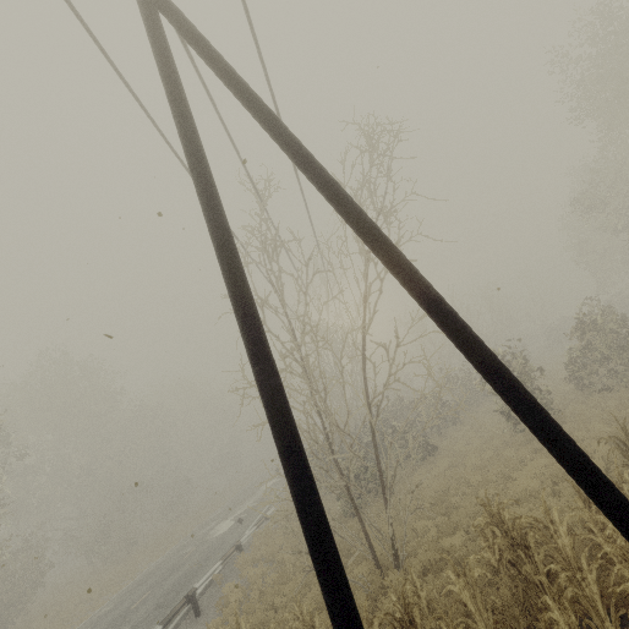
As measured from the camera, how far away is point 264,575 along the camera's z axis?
14.8 metres

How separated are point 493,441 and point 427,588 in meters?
10.6

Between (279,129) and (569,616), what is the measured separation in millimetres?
7744

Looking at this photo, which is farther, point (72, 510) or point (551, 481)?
point (72, 510)

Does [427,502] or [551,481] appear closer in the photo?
[551,481]

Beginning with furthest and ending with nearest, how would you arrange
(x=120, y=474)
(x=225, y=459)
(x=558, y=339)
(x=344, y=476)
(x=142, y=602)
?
(x=225, y=459)
(x=558, y=339)
(x=120, y=474)
(x=142, y=602)
(x=344, y=476)

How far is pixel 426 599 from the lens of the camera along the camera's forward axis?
7876mm

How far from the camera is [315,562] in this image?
3.68 m

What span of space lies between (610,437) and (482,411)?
52.4 feet

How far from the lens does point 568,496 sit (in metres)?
9.79

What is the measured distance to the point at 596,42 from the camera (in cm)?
1960

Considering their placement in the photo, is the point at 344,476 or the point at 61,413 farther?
the point at 61,413

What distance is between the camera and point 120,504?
34.5 m

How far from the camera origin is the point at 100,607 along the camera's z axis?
2084 cm

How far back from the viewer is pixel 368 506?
53.5 feet

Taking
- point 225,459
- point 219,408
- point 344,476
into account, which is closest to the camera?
point 344,476

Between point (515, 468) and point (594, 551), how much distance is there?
7134 millimetres
